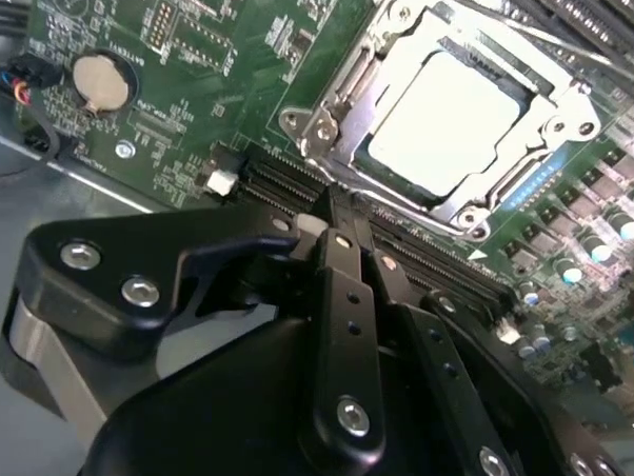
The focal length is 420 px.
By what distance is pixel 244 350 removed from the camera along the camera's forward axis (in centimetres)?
7.4

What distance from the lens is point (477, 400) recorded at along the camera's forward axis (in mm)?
79

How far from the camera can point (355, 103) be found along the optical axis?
14.7 cm

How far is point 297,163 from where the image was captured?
0.552ft

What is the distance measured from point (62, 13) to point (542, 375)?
0.920 feet

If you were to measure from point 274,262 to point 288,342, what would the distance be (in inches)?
1.18

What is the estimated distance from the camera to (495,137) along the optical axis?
0.151m

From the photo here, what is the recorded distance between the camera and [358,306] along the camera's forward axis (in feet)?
0.296

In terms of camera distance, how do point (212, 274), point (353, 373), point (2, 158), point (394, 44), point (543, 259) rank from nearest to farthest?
1. point (353, 373)
2. point (212, 274)
3. point (394, 44)
4. point (2, 158)
5. point (543, 259)

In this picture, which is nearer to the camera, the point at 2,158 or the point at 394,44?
the point at 394,44

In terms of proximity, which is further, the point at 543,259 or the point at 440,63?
the point at 543,259

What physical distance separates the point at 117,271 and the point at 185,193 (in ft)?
0.370

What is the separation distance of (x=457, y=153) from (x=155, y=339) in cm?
12.6

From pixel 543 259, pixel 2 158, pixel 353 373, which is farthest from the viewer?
pixel 543 259

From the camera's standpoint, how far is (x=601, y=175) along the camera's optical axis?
0.519 ft

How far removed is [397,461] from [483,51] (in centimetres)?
12.8

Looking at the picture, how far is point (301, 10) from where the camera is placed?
13.7 centimetres

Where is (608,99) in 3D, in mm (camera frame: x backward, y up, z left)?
(-148, 49, -103)

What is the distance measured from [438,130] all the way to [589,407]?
0.175 meters

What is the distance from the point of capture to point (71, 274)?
6.6 centimetres

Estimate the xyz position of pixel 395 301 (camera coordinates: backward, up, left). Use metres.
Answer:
(-0.106, -0.016, -0.020)

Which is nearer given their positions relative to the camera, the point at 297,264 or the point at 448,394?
the point at 448,394

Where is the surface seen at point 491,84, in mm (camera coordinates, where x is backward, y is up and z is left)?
(-138, 51, -58)
